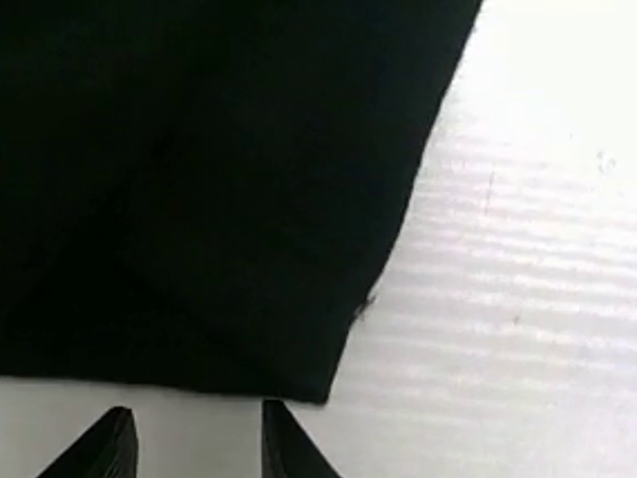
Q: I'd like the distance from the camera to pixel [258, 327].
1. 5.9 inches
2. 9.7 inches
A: 1
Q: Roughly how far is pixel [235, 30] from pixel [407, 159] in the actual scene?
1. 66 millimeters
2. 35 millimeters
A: 2
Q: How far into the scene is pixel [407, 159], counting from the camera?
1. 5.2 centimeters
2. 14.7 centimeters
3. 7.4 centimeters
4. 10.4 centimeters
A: 2
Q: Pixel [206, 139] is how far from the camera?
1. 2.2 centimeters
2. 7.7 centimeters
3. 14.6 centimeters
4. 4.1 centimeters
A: 3
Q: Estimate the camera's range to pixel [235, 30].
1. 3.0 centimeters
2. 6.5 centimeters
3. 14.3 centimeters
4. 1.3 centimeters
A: 3
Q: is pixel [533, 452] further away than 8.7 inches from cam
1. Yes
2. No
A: 2
